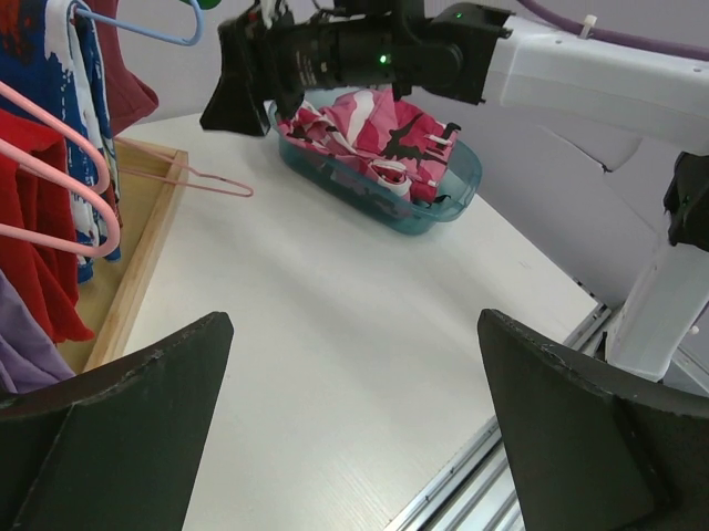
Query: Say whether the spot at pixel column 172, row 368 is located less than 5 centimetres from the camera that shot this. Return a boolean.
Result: false
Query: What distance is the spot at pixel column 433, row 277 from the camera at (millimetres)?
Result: roughly 694 millimetres
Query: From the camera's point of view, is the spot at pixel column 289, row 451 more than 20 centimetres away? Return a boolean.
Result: true
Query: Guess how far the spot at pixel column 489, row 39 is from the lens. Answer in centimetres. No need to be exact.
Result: roughly 32 centimetres
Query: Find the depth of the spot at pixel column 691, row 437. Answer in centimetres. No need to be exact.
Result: roughly 6 centimetres
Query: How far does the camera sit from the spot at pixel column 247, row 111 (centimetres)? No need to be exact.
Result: roughly 40 centimetres
